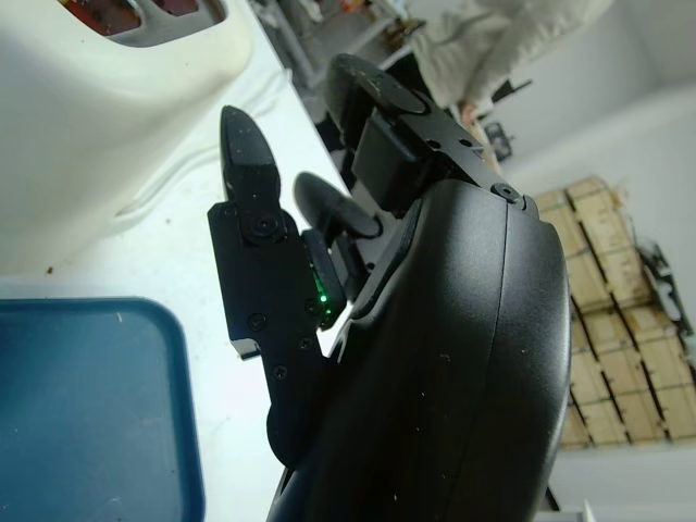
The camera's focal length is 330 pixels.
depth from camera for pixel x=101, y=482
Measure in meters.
I'd estimate 0.17m.
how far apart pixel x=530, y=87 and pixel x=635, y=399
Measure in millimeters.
Looks like 3239mm.
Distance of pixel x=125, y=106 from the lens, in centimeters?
I'd estimate 10cm.
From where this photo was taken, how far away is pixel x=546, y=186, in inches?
Estimated at 135in.
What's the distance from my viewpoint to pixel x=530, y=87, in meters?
Pixel x=530, y=87 sits about 3.49m away.
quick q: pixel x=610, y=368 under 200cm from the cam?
no
